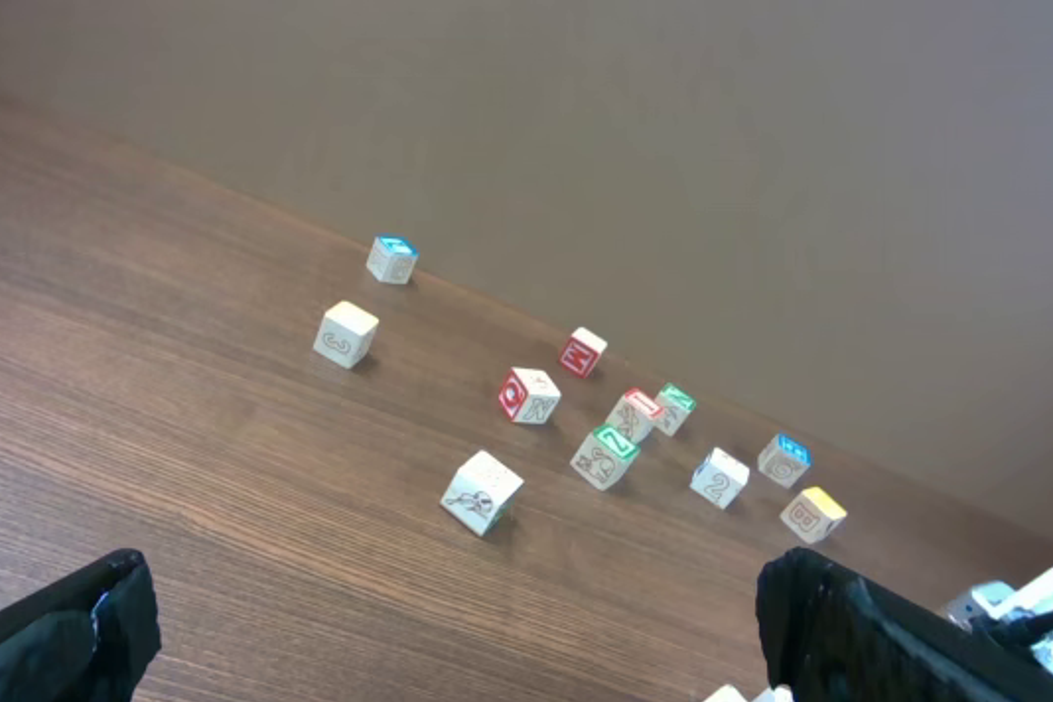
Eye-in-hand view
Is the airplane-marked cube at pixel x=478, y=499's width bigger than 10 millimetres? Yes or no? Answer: Yes.
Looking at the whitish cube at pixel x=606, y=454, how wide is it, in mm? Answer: 34
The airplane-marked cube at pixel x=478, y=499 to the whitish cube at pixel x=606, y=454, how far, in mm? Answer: 124
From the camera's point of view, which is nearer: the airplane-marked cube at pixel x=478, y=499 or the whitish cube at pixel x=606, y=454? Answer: airplane-marked cube
